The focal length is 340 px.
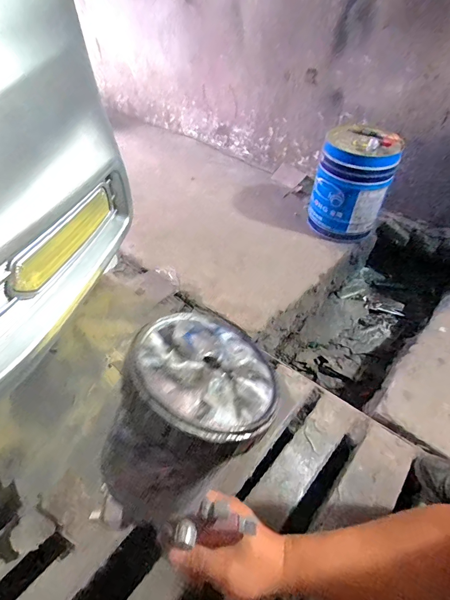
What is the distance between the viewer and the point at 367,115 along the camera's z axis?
144.9cm

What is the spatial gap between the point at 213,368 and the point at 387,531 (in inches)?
10.91

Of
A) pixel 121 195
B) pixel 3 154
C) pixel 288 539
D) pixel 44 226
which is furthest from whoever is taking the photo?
pixel 121 195

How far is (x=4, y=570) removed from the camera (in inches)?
25.75

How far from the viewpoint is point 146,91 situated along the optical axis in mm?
2251

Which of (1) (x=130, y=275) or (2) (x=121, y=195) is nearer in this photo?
(2) (x=121, y=195)

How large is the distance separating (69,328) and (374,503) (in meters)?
0.885

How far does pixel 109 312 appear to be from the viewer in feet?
3.454

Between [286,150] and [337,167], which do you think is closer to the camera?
[337,167]

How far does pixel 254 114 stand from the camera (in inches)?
69.51

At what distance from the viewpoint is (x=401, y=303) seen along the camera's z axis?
1.442m

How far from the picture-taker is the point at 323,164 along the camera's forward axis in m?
1.259

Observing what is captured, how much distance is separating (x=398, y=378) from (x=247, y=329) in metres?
0.432

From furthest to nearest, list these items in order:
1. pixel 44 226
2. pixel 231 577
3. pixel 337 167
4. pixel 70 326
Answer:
pixel 337 167
pixel 70 326
pixel 44 226
pixel 231 577

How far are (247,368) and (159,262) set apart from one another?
1.145m

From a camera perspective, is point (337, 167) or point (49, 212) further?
point (337, 167)

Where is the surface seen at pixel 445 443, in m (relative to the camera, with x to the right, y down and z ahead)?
(0.503, 0.327, 0.785)

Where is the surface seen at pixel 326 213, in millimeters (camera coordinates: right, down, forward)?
(398, -339, 1345)

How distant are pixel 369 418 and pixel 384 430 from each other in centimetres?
4.1

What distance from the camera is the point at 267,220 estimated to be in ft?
5.365

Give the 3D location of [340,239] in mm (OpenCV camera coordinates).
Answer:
(462, -240, 1372)

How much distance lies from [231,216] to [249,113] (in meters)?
0.639

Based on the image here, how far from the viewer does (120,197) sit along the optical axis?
2.040 ft
